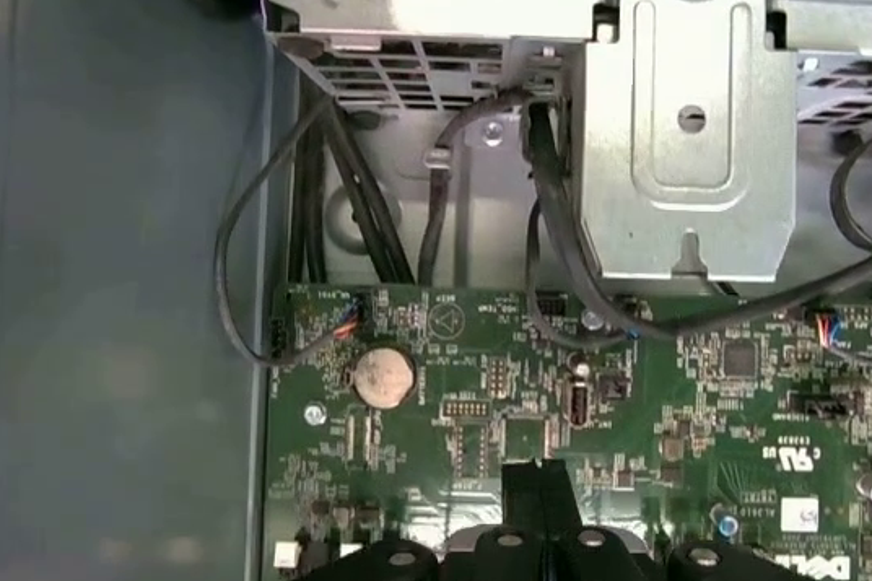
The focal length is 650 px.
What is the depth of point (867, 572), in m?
0.22
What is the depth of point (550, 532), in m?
0.12
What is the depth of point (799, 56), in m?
0.15
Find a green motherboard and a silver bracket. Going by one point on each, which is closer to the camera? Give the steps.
Green motherboard: at (742, 425), depth: about 22.3 cm
Silver bracket: at (685, 121), depth: about 14.5 cm
Compare the depths: 14.5 < 22.3
Closer: silver bracket
